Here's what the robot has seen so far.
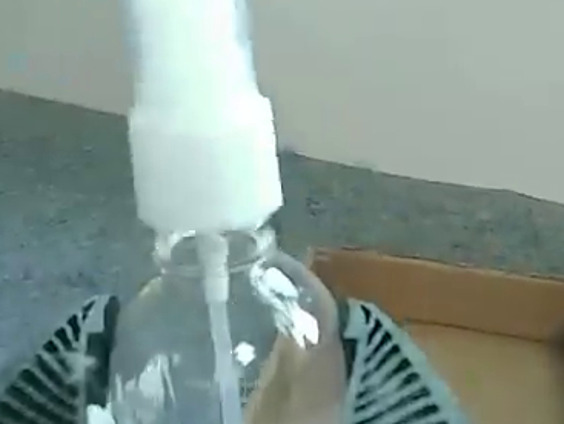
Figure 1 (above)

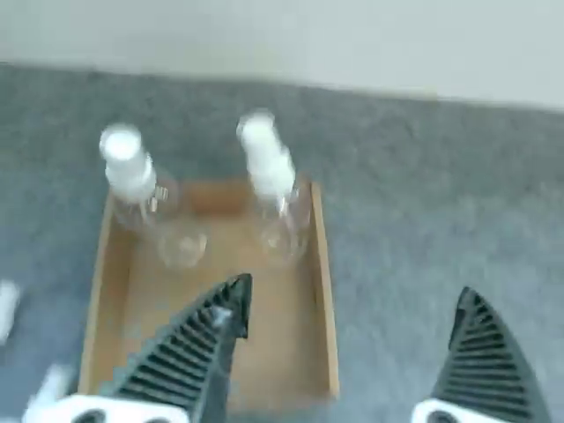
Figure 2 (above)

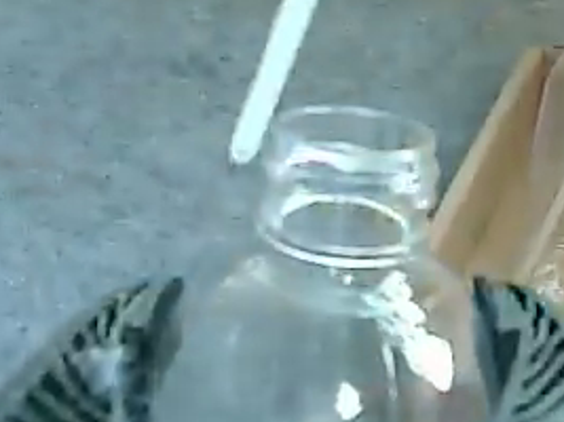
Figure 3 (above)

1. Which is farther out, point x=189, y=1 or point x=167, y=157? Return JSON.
{"answer": "point x=189, y=1"}
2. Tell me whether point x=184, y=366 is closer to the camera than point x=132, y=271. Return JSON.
{"answer": true}
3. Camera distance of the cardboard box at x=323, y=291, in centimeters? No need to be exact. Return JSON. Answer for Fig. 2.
{"answer_cm": 26}
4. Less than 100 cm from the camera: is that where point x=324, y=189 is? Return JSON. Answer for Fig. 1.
{"answer": true}
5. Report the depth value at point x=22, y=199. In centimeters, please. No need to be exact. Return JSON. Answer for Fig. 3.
{"answer_cm": 35}
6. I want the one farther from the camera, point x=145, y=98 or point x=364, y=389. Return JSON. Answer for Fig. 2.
{"answer": "point x=145, y=98"}
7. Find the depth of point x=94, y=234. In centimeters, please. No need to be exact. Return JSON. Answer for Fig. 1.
{"answer_cm": 47}
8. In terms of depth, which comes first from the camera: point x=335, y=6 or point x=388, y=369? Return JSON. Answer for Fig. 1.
{"answer": "point x=388, y=369"}
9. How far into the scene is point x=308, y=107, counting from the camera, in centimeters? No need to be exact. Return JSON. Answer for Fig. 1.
{"answer_cm": 54}
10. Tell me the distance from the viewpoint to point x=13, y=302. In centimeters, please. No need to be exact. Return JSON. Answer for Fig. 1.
{"answer_cm": 41}
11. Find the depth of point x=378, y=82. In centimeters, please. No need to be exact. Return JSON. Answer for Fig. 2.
{"answer_cm": 37}
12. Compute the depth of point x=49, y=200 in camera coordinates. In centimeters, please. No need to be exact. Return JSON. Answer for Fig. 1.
{"answer_cm": 50}
